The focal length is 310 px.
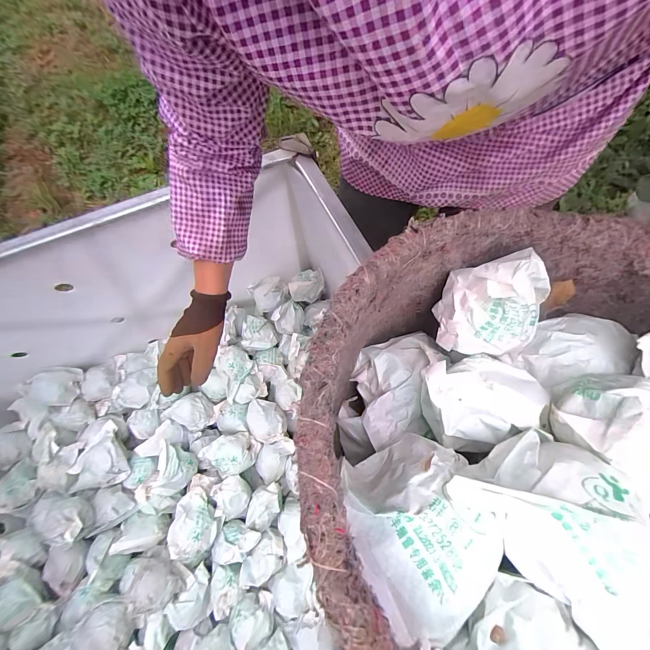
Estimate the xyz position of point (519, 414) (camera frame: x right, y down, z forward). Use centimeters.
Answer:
(14.9, 6.9, 24.1)

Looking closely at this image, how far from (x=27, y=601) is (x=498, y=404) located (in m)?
1.06

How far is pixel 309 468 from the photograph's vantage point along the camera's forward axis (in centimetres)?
16.6

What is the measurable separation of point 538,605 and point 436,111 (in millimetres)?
302

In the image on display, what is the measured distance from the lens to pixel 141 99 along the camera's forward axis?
163.0 centimetres

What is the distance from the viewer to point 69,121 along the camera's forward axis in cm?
160.0

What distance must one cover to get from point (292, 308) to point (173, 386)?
1.347 ft

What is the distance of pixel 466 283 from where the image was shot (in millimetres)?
284

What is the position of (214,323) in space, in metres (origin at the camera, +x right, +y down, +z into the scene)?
(-0.171, -0.003, 0.483)

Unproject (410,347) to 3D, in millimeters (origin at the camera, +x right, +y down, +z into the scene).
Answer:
(85, 22, 312)

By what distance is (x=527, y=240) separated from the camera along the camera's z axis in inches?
10.61

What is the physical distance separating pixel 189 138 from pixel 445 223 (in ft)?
1.07

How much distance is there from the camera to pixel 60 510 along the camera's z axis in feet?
2.35

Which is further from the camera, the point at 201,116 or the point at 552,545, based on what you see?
the point at 201,116

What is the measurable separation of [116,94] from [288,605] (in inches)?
90.49

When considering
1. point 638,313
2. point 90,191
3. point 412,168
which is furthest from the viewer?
point 90,191

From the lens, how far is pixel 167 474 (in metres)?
0.73

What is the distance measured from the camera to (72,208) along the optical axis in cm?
138.8

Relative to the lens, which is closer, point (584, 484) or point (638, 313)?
point (584, 484)

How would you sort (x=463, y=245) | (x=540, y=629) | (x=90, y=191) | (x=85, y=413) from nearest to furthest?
(x=540, y=629) → (x=463, y=245) → (x=85, y=413) → (x=90, y=191)

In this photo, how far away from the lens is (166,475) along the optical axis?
28.80 inches

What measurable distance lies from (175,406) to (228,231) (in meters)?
0.62

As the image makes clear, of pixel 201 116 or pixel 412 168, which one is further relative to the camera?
pixel 412 168
